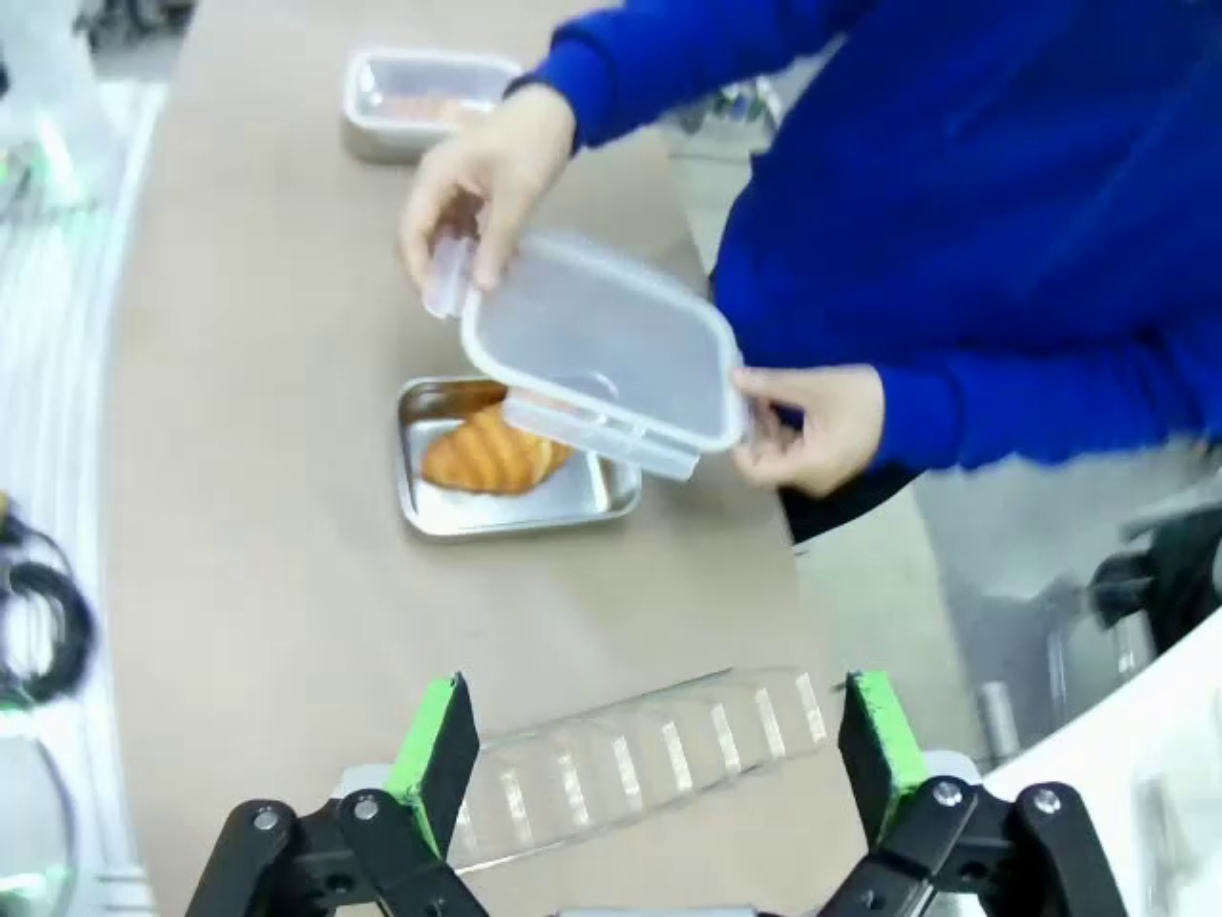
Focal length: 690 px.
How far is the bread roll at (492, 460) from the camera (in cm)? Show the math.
True size ≈ 8.0 cm
Endpoints: (447, 433), (534, 486)
Size in pixels = √((534 − 447)² + (486 − 433)²) = 102 px
Depth = focal length × true size / size in pixels = 690 × 8.0 / 102 = 54.1 cm
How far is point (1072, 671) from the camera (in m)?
1.847
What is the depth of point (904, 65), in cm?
40.5
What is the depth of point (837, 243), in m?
0.540
